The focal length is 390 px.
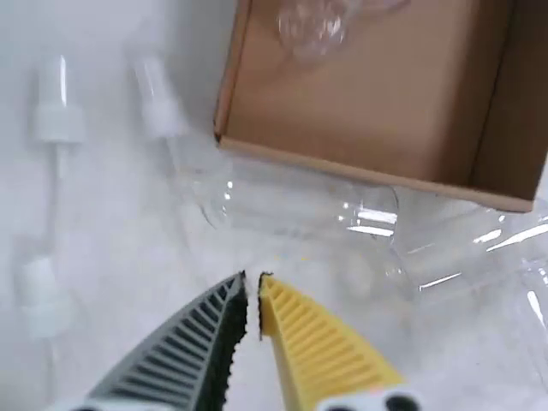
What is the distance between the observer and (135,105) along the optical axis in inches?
7.48

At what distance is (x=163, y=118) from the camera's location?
0.192 metres

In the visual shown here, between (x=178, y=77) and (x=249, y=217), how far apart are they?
0.079 m

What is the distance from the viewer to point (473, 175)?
208 millimetres

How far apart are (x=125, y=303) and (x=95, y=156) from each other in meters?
0.082

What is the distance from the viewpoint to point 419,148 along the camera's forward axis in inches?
8.02

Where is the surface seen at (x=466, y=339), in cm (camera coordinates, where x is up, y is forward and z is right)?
(-8.5, 24.1, 12.3)

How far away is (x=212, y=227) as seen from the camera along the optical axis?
8.19 inches

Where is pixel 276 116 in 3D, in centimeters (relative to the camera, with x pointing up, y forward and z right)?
(4.2, 19.4, 0.5)

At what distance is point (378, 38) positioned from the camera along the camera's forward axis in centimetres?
18.7

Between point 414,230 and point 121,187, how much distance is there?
159 mm

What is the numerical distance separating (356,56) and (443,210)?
0.313 feet

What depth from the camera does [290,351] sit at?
9.2 cm

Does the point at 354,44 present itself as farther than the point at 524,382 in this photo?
No

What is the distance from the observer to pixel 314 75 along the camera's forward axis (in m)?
0.190

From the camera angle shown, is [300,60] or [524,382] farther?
[524,382]

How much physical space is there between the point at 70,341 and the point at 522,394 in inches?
11.43

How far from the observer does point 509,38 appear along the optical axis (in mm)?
192

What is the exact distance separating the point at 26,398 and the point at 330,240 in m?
0.201

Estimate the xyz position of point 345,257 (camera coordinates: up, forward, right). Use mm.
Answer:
(-31, 219, 44)
